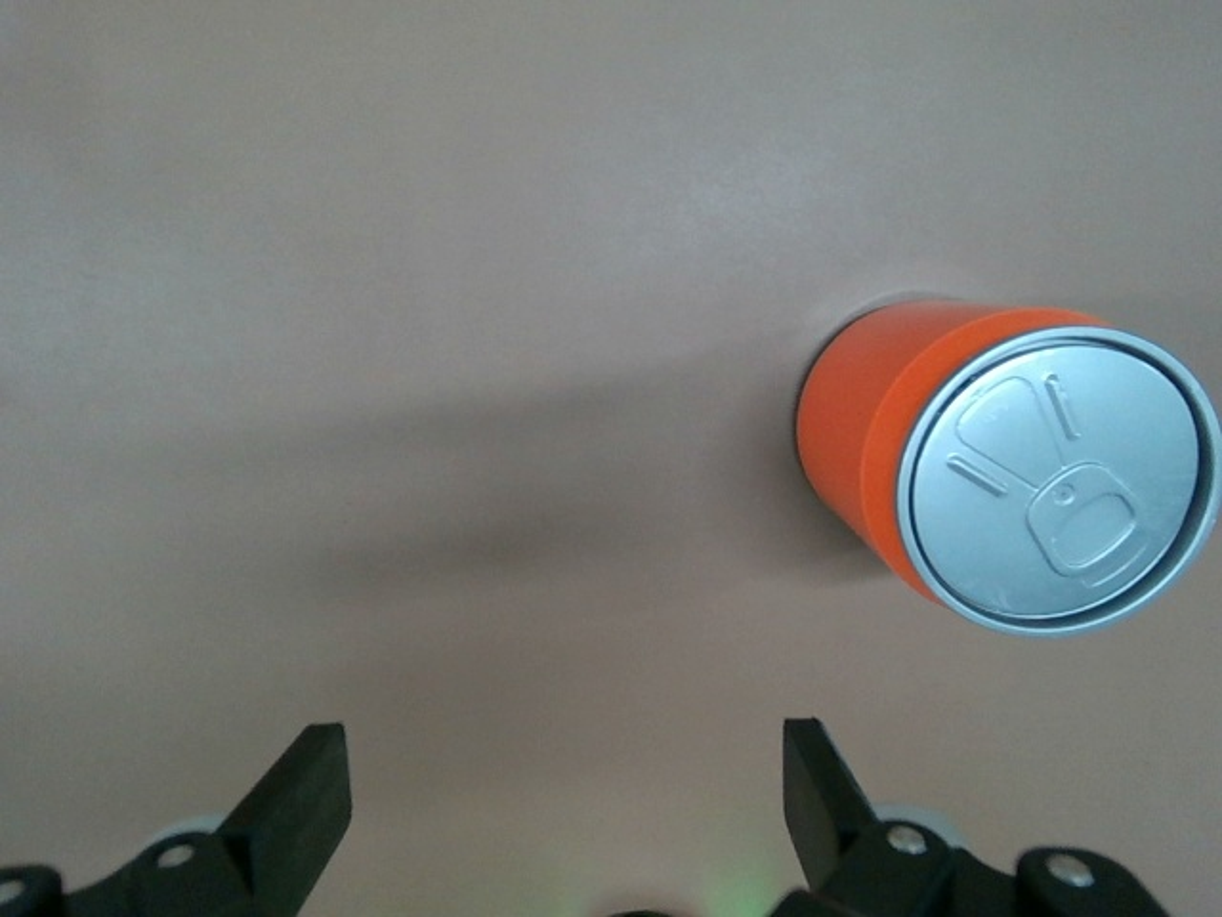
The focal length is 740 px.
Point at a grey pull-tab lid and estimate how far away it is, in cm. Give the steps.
Pixel: (1058, 488)
Endpoints: (1058, 329), (1058, 633)
Apparent size = 633 - 329 = 304 px
True size ≈ 16.2 cm
Depth = focal length * true size / apparent size = 740 * 16.2 / 304 = 39.4 cm
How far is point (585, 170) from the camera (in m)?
0.54
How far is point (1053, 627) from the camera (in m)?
0.39
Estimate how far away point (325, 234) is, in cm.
55.1
